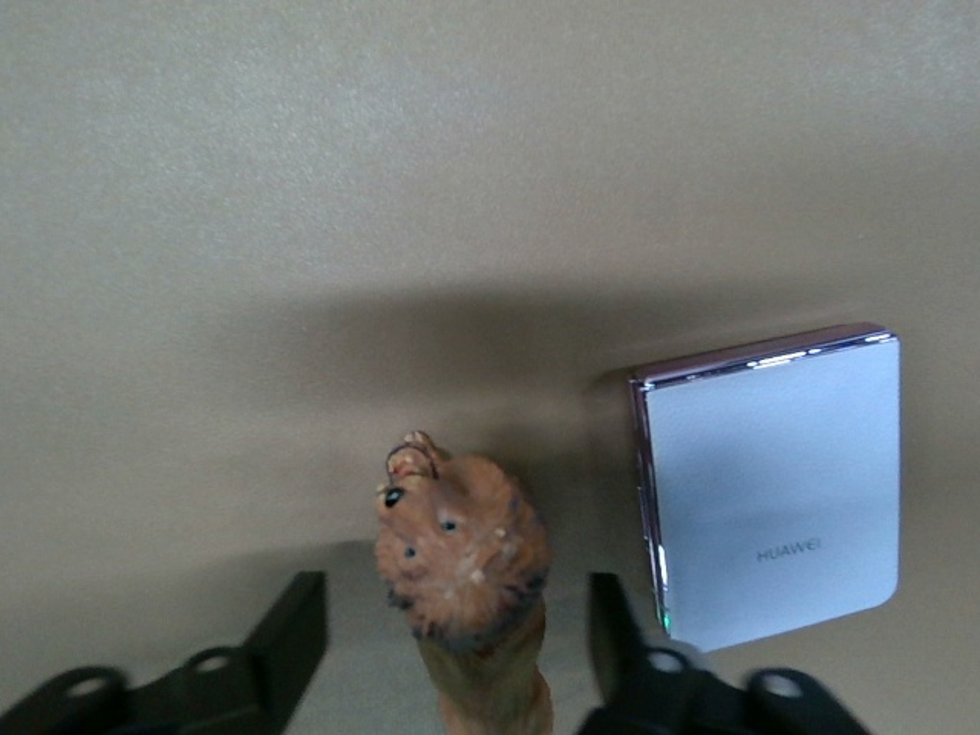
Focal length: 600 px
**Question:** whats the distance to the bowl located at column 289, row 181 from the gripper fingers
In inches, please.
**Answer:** can't see any bowl

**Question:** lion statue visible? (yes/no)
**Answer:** yes

